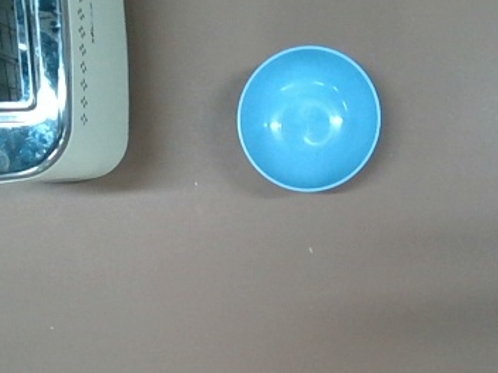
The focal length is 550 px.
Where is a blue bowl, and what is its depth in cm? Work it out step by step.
Location: (310, 110)
Edge pixels: (309, 45), (309, 191)
Size in the image = 191 − 45 = 146 px
Actual size ≈ 13.8 cm
Distance = focal length × actual size / size in the image = 550 × 13.8 / 146 = 52.0 cm
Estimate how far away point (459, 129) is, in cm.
56.2
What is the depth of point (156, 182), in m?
0.578
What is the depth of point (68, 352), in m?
0.606
